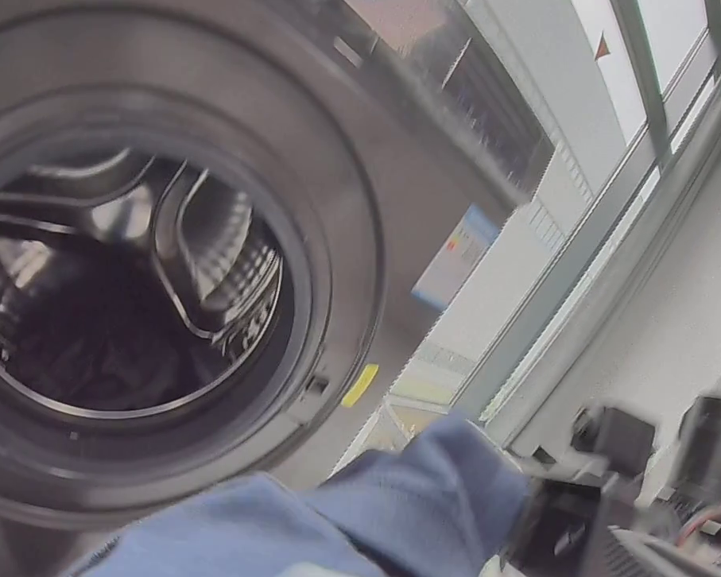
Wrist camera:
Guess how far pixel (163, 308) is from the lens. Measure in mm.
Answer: about 555 mm
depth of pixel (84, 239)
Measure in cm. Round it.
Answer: about 50 cm
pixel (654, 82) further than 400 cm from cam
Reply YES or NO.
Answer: NO
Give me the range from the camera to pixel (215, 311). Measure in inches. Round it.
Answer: about 26 in
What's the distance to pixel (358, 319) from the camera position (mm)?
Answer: about 413 mm
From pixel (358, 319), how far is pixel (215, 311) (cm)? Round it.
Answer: about 34 cm
